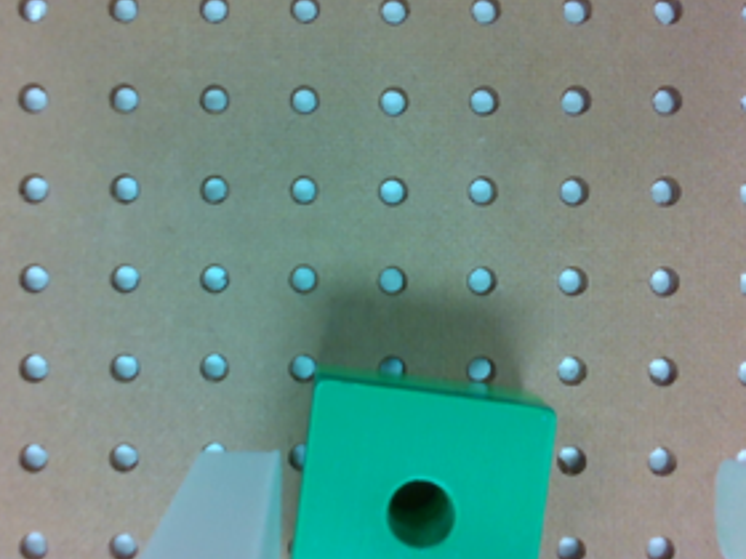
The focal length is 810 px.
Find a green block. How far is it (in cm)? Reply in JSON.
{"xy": [427, 472], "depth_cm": 20.0}
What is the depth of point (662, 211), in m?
0.230
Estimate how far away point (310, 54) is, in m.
0.229
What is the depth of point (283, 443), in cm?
23.2
